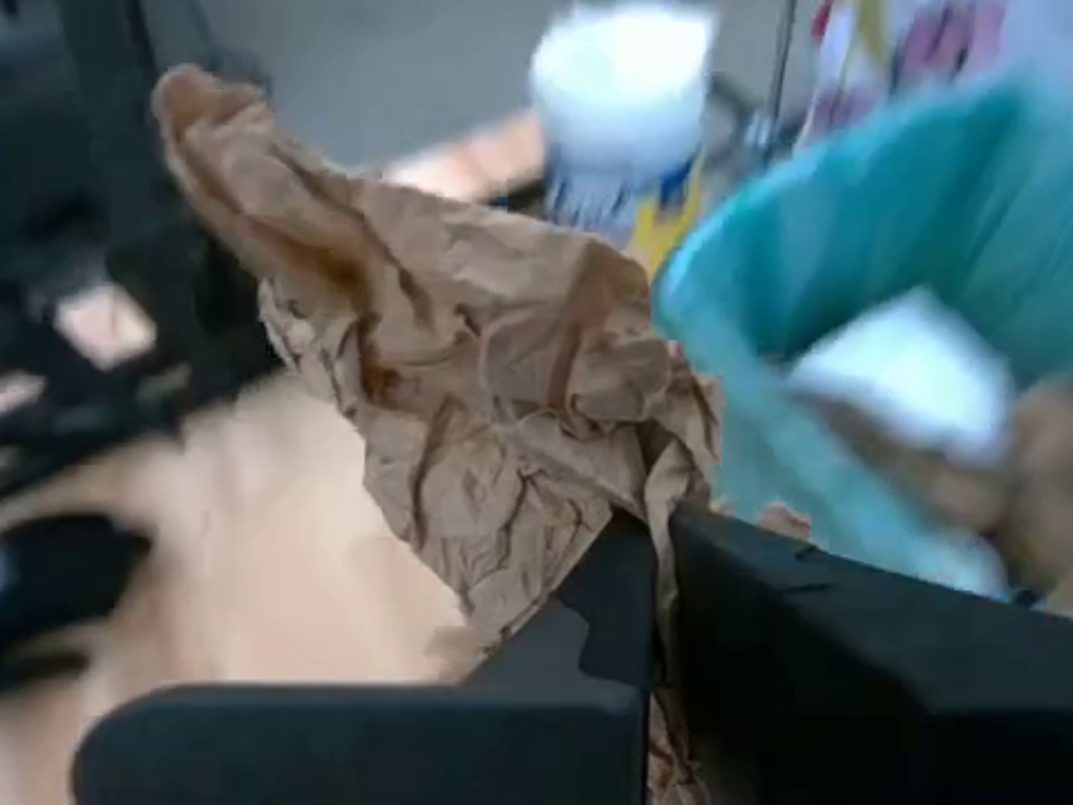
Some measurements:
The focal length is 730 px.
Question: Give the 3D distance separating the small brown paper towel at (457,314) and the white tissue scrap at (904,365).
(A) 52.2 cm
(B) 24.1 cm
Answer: B

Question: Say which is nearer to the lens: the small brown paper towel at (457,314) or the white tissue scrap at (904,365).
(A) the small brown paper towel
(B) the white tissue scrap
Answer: A

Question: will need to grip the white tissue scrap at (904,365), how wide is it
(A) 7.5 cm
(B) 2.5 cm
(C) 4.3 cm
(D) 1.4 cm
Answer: A

